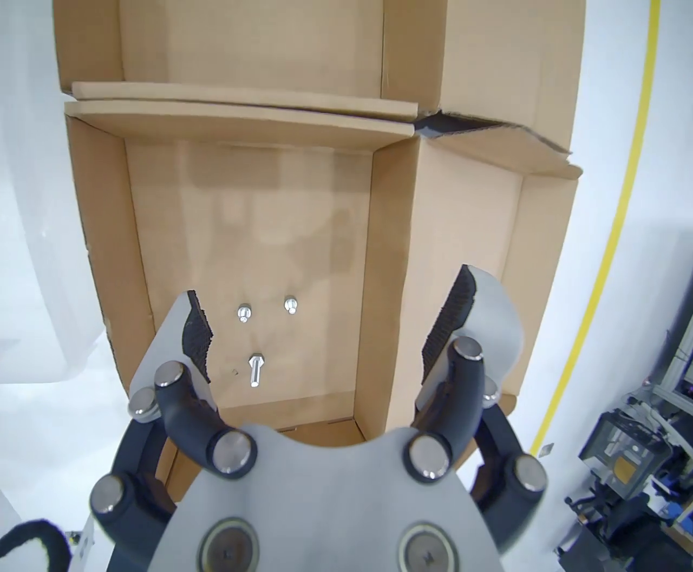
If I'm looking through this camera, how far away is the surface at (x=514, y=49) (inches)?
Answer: Approx. 8.3 in
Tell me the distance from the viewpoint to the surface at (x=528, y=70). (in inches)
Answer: Approx. 9.4 in
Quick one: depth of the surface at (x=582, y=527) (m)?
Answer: Approx. 2.559 m
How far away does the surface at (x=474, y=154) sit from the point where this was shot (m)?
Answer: Approx. 0.214 m
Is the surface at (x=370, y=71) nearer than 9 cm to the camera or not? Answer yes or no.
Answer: No
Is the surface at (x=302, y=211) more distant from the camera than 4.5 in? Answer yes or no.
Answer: Yes
